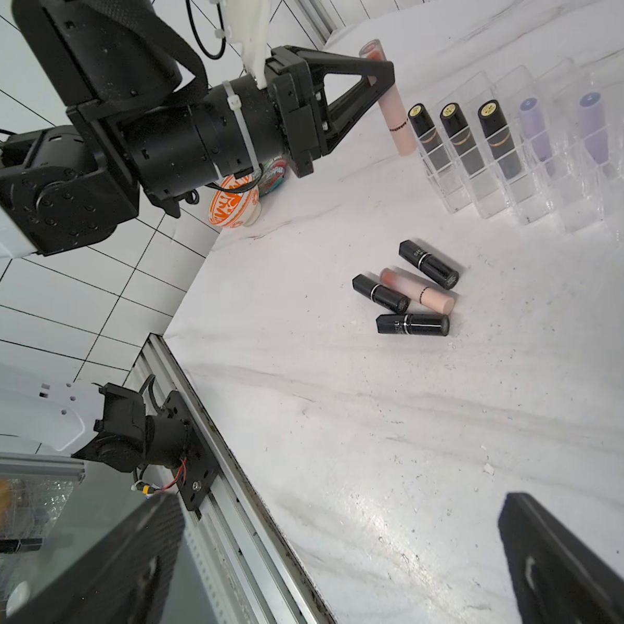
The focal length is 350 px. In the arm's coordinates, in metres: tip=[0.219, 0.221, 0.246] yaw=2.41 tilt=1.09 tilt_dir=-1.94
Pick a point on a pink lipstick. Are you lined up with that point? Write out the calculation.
Pink lipstick: at (395, 116)
Where the gripper would land if lowered straight down: (519, 521)
Offset right in the image ≈ -0.005 m
Offset up in the image ≈ 0.278 m
Image right, in the arm's axes = (cos(yaw), sin(yaw)) = (cos(2.41), sin(2.41)) = (-0.744, 0.668)
Image up, in the arm's axes = (-sin(yaw), cos(yaw)) = (-0.668, -0.744)
Move = offset right * image right + offset up * image up = -0.005 * (-0.744, 0.668) + 0.278 * (-0.668, -0.744) = (-0.182, -0.210) m
Goal = tip + move = (0.219, 0.221) + (-0.182, -0.210) = (0.037, 0.011) m
Length of the move = sqrt((-0.182)^2 + (-0.210)^2) = 0.278 m
Lined up (within 0.02 m)? 0.278 >= 0.02, so no
